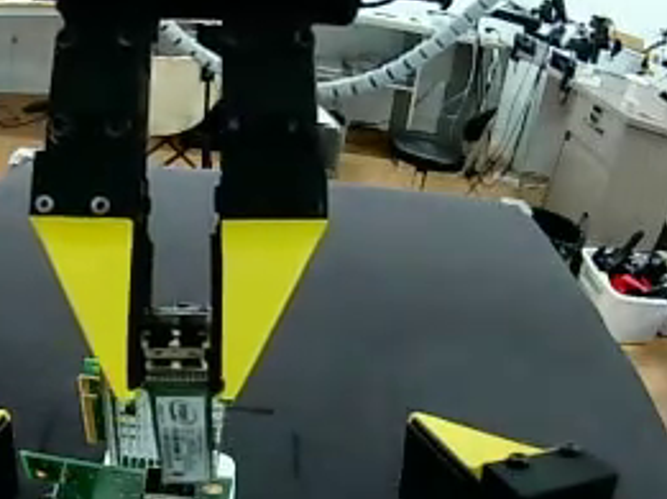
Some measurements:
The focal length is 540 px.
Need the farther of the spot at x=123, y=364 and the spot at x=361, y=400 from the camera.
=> The spot at x=361, y=400
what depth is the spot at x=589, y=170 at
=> 1878 mm
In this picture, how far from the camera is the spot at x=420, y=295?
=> 510 mm
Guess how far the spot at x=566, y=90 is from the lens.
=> 1996 mm
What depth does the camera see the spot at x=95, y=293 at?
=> 94 mm
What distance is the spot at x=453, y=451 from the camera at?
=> 92 mm
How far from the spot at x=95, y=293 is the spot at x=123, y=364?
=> 15 mm
